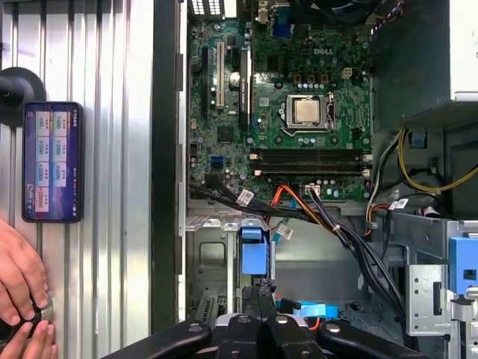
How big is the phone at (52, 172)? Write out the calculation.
True size ≈ 16.5 cm
Edge pixels: (52, 222), (53, 102)
Size in pixels = sqrt((53 - 52)^2 + (222 - 102)^2) = 120 px
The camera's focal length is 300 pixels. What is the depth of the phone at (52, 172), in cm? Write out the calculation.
Distance = focal length * true size / size in pixels = 300 * 16.5 / 120 = 41.2 cm
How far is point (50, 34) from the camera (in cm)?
41.7
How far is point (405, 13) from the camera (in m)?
0.330
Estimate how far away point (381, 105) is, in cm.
38.9
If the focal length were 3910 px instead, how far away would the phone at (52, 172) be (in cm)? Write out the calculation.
Distance = focal length * true size / size in pixels = 3910 * 16.5 / 120 = 537.6 cm
